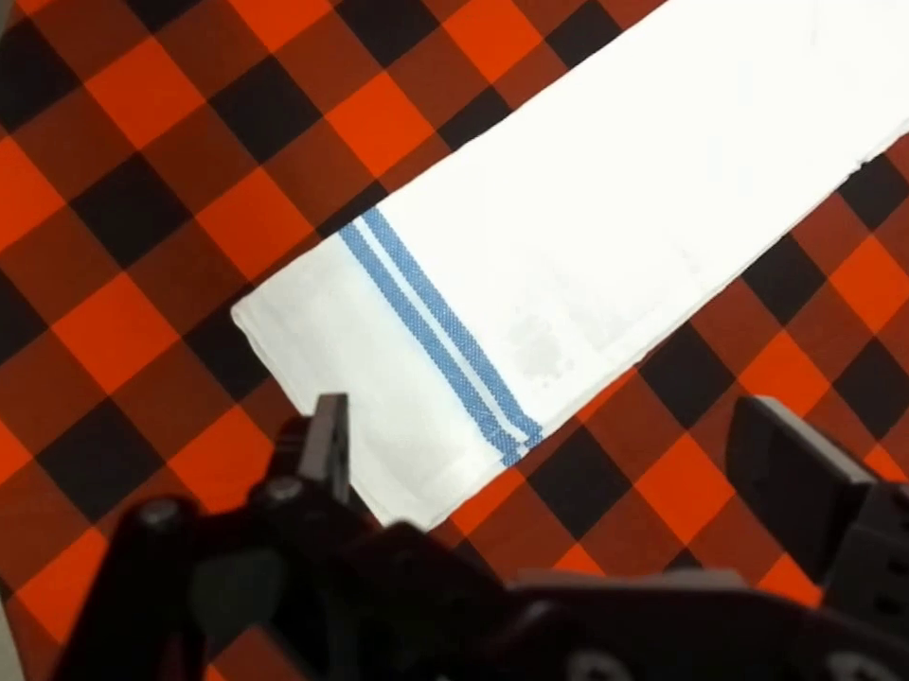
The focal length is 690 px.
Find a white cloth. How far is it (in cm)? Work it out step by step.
Location: (632, 227)
Opposite edges: (560, 79), (718, 293)
Apparent span = sqrt((718 - 560)^2 + (293 - 79)^2) = 266 px
True span ≈ 13.9 cm
Depth = focal length * true span / apparent span = 690 * 13.9 / 266 = 36.1 cm
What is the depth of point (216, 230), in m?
0.328
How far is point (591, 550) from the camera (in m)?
0.339
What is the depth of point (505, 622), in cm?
8.0
